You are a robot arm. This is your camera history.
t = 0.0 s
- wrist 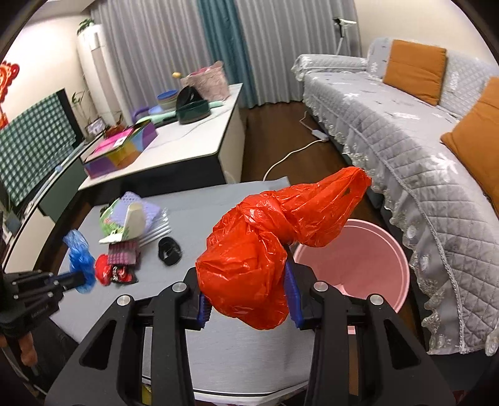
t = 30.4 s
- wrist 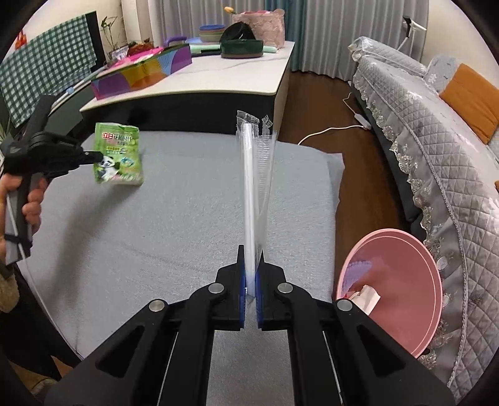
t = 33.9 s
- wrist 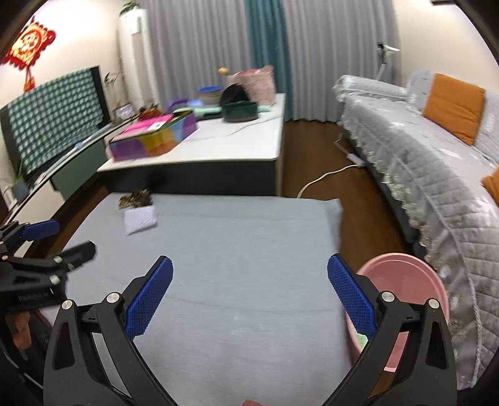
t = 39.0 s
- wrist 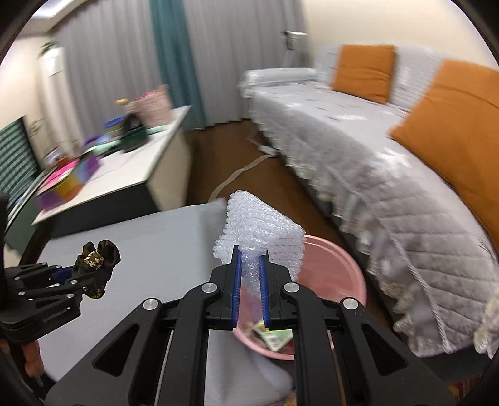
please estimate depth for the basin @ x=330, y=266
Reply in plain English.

It's 36.6 cm away.

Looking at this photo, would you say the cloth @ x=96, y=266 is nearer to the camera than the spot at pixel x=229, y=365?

Yes.

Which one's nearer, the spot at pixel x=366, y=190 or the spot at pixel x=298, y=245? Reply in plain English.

The spot at pixel x=298, y=245 is nearer the lens.

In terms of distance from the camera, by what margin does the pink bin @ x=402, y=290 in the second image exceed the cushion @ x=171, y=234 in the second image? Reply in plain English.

My estimate is 5.0 cm.

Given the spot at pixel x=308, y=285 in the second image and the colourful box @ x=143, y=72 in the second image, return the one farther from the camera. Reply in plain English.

The colourful box @ x=143, y=72 in the second image is farther.

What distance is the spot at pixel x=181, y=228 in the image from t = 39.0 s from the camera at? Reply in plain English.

Close to 39.5 cm.

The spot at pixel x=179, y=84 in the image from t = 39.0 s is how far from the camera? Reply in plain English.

165.8 cm or so.

